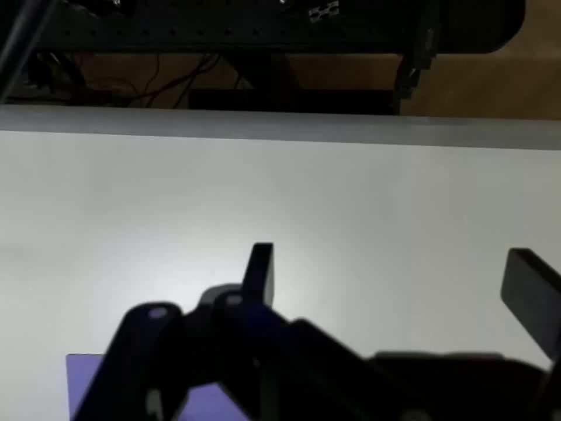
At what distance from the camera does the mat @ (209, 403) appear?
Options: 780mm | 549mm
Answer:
549mm
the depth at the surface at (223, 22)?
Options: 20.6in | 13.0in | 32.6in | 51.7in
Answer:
20.6in
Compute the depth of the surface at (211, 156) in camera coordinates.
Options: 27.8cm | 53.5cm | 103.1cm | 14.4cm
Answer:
53.5cm
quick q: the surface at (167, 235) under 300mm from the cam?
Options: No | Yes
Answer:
No
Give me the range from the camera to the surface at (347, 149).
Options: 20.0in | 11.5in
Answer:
20.0in
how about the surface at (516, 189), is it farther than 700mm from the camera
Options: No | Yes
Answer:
No
